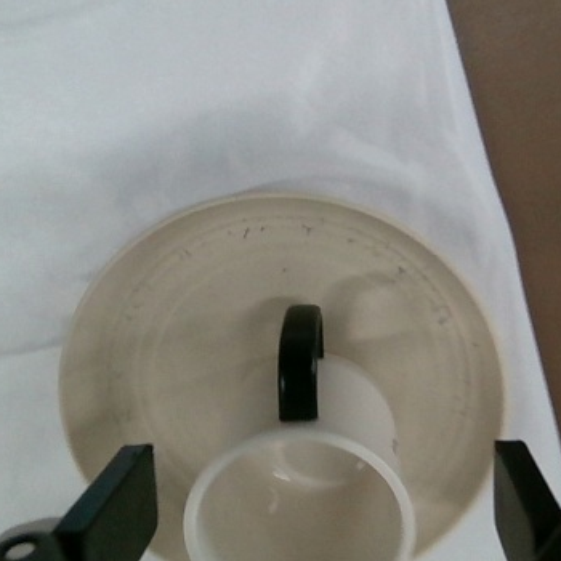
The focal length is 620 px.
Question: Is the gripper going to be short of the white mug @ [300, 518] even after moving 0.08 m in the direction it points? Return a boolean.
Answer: True

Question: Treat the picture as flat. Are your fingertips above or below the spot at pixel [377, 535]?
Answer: Above.

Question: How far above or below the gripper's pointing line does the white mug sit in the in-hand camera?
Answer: 0.107 m down.

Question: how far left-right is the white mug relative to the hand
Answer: 0.022 m to the left.

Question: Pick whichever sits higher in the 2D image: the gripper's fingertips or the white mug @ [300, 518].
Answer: The gripper's fingertips.

